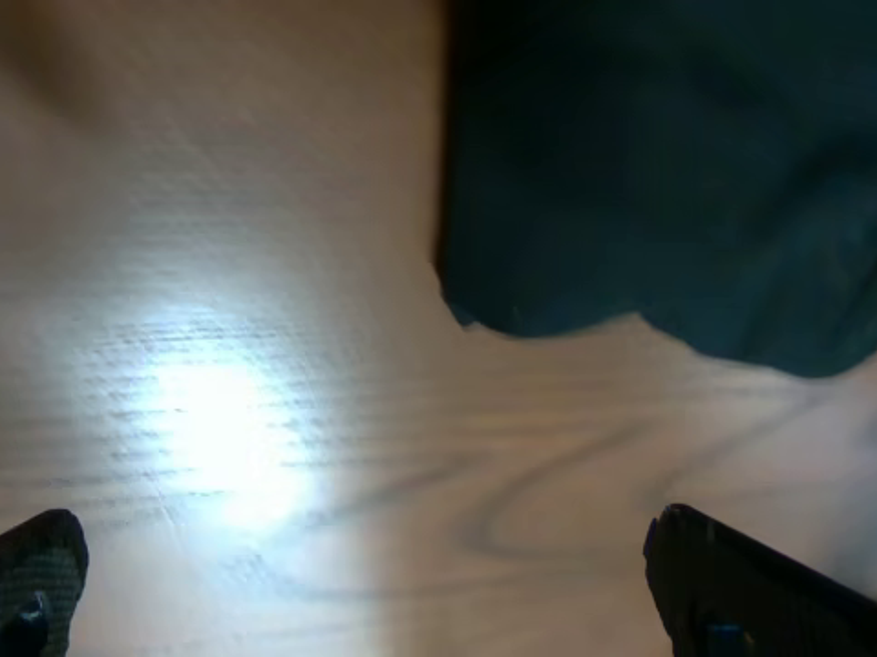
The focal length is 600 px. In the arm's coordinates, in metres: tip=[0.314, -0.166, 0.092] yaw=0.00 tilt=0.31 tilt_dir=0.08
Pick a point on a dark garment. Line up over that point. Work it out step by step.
Dark garment: at (698, 165)
Where the gripper would land: (263, 304)
Offset right in the picture ≈ 0.148 m
Offset up in the picture ≈ 0.038 m
Picture right, in the arm's axes = (cos(yaw), sin(yaw)) = (cos(0.00), sin(0.00)) = (1.000, 0.000)
Picture up, in the arm's axes = (-sin(yaw), cos(yaw)) = (0.000, 1.000)
Move = offset right × picture right + offset up × picture up = 0.148 × (1.000, 0.000) + 0.038 × (0.000, 1.000) = (0.148, 0.038) m
New position = tip + move = (0.314, -0.166) + (0.148, 0.038) = (0.462, -0.128) m
Distance to move = √(0.148² + 0.038²) = 0.153 m
Lined up before moving (within 0.02 m)? 0.153 ≥ 0.02, so no
